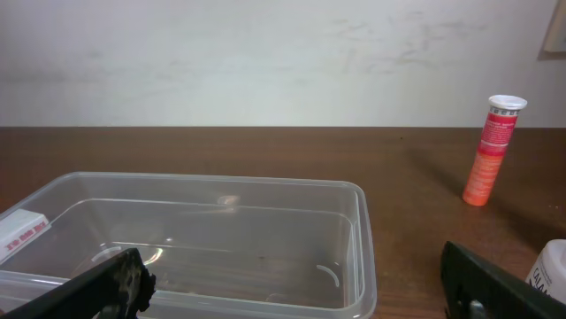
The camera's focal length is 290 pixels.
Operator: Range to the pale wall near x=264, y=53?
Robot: Maybe 57 cm.
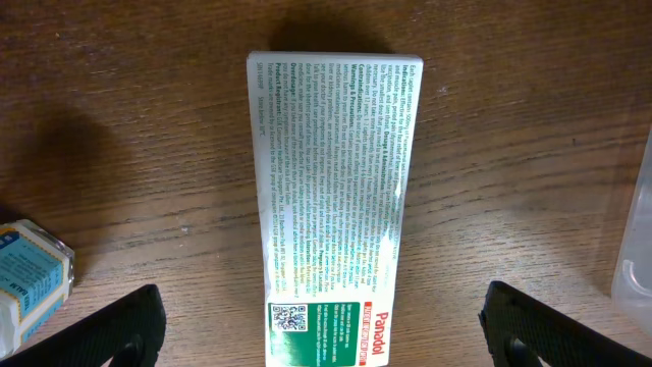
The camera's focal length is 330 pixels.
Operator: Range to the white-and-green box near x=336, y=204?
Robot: Maybe 11 cm.
